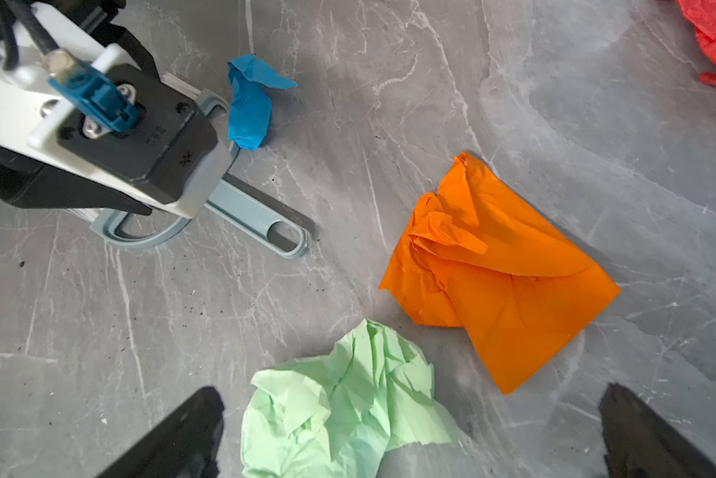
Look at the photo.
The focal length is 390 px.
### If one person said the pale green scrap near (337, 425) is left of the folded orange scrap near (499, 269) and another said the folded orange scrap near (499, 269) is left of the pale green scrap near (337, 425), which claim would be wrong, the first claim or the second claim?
The second claim.

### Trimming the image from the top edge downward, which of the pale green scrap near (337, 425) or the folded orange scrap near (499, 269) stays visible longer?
The pale green scrap.

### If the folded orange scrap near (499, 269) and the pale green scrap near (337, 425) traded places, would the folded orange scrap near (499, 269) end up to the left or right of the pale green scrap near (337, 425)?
Left.

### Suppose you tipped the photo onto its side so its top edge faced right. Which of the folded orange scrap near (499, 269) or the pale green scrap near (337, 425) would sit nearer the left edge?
The pale green scrap.

